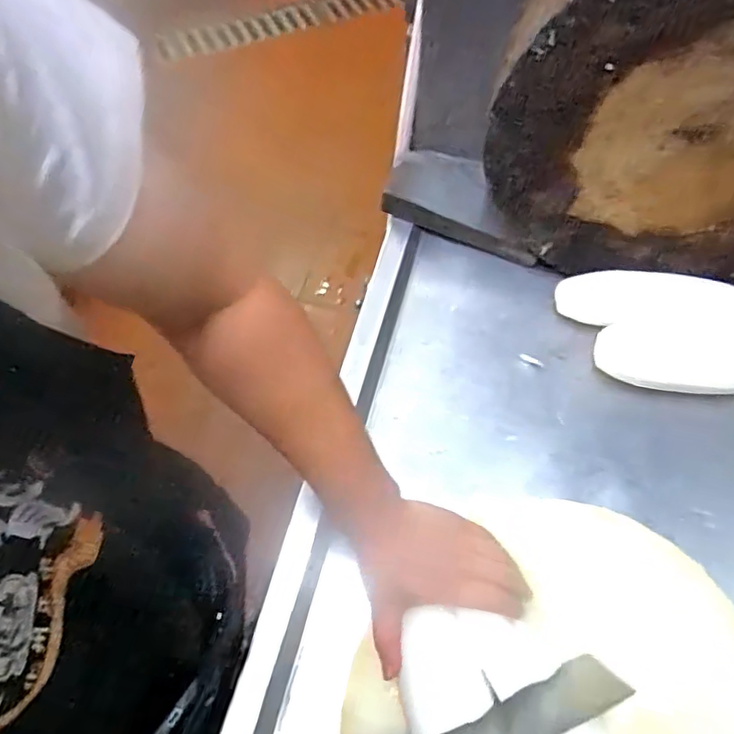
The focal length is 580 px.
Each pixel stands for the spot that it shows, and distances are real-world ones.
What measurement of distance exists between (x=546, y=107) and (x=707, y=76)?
0.144 metres

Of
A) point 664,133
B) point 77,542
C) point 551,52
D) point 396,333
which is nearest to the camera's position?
point 77,542

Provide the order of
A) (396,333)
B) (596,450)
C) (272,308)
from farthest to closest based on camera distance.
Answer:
(396,333), (596,450), (272,308)

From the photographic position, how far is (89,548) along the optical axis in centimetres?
30.4

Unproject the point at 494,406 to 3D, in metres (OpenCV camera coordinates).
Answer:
(0.153, 0.046, 0.667)

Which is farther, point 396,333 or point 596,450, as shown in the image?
point 396,333

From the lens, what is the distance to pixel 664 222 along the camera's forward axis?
62.5cm

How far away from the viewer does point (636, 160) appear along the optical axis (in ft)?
1.899

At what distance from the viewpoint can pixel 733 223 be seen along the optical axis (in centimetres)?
60.3

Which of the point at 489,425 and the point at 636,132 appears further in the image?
the point at 489,425

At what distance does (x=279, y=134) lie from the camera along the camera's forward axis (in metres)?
2.177

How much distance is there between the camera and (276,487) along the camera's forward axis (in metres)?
0.678

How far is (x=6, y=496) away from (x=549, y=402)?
0.544 m

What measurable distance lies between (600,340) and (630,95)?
10.31 inches

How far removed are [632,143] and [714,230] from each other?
154 mm

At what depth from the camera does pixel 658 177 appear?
23.10 inches

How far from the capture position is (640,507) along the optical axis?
1.966ft

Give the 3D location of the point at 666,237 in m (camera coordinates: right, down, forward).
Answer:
(0.352, -0.151, 0.641)

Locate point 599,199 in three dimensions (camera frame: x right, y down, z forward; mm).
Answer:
(263, -189, 626)

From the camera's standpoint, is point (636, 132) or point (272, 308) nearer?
point (272, 308)

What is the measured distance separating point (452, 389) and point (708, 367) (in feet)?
0.980

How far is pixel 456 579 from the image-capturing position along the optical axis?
0.485 metres

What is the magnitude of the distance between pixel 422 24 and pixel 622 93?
317 mm
